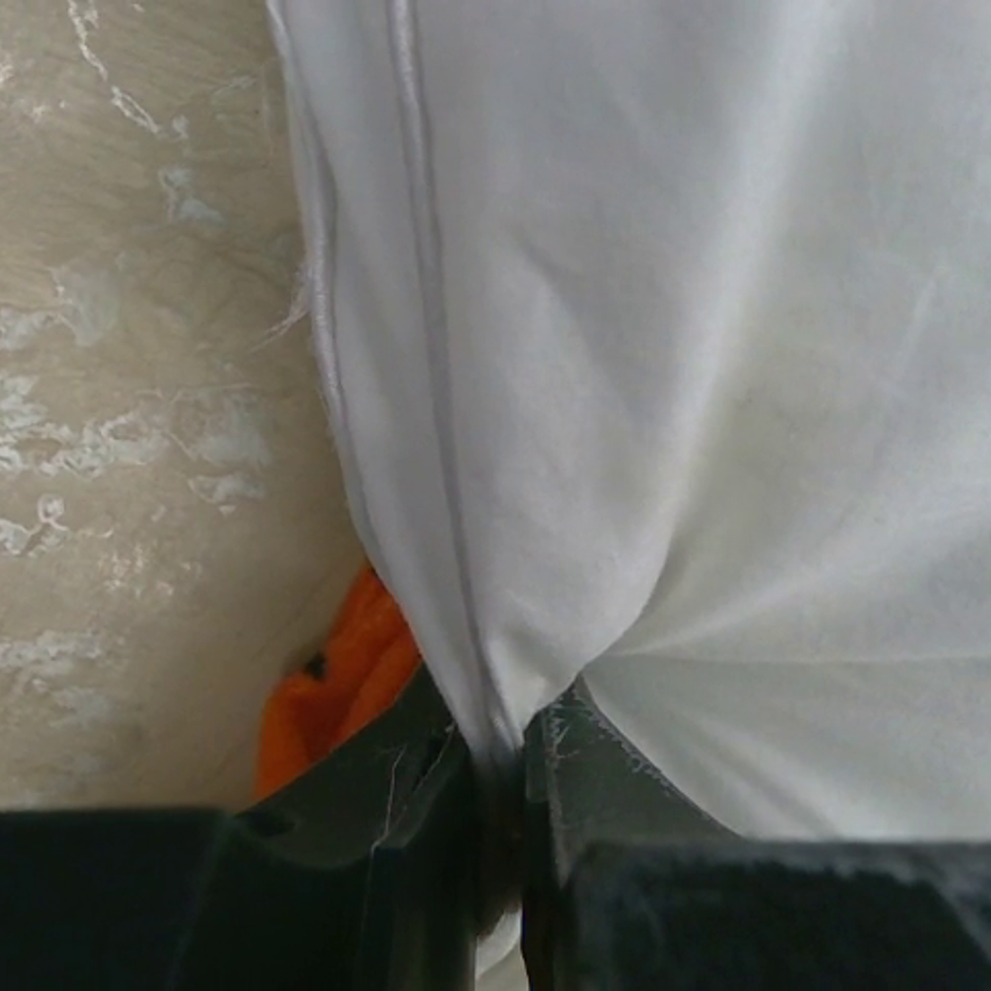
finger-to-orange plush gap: 12.9 cm
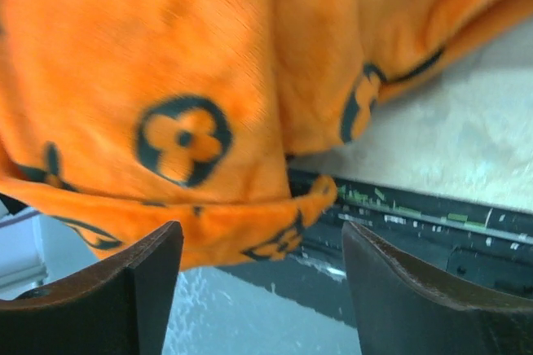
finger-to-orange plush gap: 8.8 cm
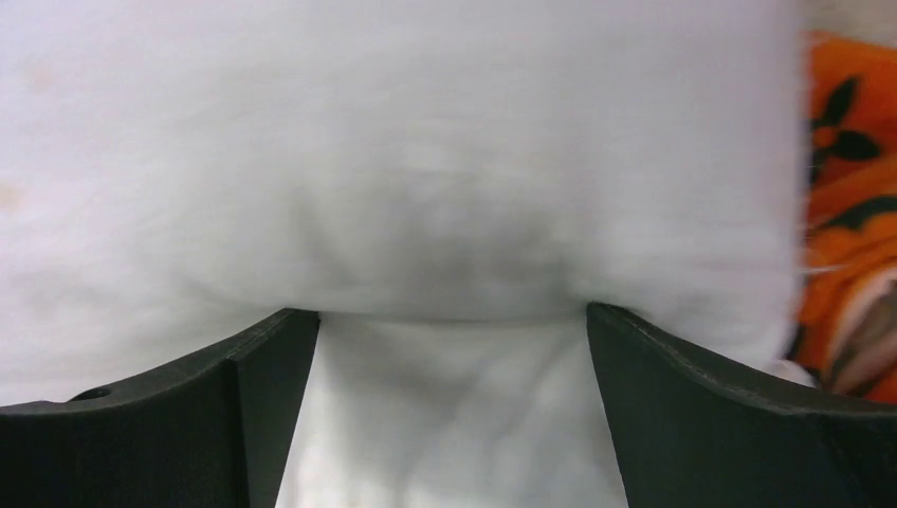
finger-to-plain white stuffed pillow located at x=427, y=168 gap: 4.5 cm
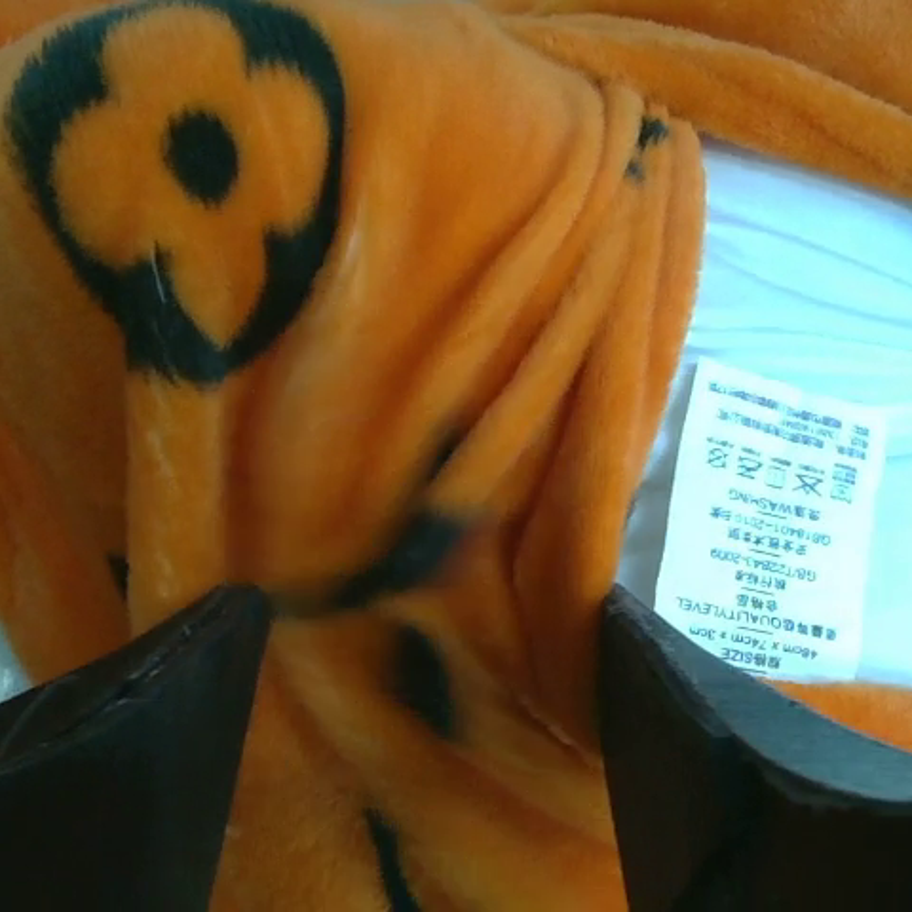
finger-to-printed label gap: 8.0 cm
